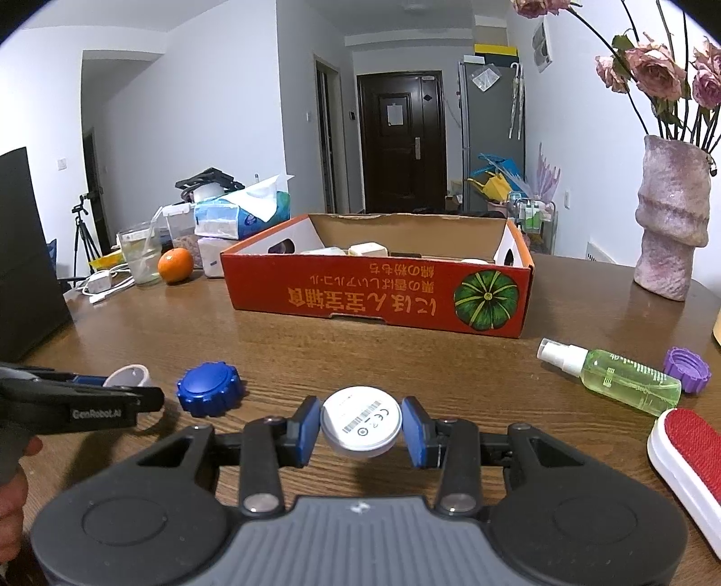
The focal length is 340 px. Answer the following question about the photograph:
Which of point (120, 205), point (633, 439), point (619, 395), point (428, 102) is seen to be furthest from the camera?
point (428, 102)

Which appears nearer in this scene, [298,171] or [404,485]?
[404,485]

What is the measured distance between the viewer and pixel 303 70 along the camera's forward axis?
246.2 cm

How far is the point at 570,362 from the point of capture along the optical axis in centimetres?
21.9

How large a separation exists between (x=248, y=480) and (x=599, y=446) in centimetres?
21.1

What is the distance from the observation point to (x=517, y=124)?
2.23 meters

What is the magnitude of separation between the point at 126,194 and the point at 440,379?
4139 millimetres

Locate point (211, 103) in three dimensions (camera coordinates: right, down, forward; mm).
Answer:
(-1334, -1964, 2277)

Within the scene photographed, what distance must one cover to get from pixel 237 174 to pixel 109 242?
234.2cm

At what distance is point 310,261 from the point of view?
1.029 feet

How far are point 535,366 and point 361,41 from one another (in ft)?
15.73

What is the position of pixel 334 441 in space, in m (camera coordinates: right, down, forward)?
(-0.011, 0.045, 0.125)

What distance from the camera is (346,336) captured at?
0.31m

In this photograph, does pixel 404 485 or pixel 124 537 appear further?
pixel 404 485

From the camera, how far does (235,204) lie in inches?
16.98

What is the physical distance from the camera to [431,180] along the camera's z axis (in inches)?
165.94

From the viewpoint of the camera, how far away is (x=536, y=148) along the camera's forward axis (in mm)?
1951

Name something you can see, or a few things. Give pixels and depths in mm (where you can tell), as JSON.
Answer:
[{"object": "red cardboard box", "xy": [379, 293], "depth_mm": 309}, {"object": "white round disc", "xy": [362, 426], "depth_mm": 132}, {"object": "vase", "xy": [672, 226]}, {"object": "tape roll", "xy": [129, 375], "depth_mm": 219}, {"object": "dark screen", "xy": [27, 253]}, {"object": "purple cap", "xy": [687, 371]}]
